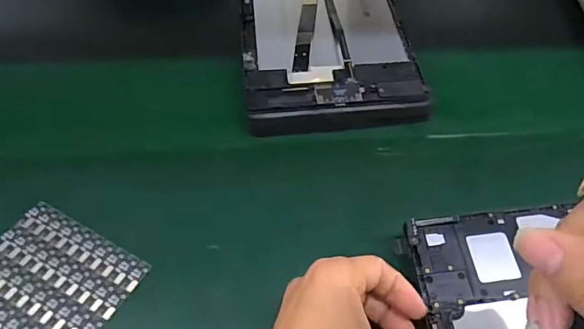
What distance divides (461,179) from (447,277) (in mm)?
96

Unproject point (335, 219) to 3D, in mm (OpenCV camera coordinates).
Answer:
(33, 41, 356)

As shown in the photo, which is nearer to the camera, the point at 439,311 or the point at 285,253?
the point at 439,311

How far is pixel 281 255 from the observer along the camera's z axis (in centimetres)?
33.7

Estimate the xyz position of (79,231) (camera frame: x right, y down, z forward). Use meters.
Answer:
(-0.143, 0.045, 0.346)

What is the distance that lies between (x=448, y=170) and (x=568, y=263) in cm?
21.1

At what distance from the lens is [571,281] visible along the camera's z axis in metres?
0.157

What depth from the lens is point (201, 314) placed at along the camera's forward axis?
1.008ft

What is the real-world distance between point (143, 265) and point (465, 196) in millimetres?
231

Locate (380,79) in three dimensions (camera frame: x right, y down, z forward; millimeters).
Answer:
(75, -71, 399)

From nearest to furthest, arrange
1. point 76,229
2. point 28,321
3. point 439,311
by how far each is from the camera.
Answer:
point 439,311
point 28,321
point 76,229

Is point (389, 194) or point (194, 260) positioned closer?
point (194, 260)

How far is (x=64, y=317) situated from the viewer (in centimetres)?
30.9

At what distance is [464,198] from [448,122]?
73 millimetres

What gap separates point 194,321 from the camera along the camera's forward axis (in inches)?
12.00

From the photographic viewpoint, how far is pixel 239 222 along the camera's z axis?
0.348 meters

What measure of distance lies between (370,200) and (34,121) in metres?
0.340

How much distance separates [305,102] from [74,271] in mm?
199

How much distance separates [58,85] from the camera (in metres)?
0.532

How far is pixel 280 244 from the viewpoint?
1.122 feet

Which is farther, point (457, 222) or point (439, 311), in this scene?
point (457, 222)

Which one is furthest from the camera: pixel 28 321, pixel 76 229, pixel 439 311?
pixel 76 229

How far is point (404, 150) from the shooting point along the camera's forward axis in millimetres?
381
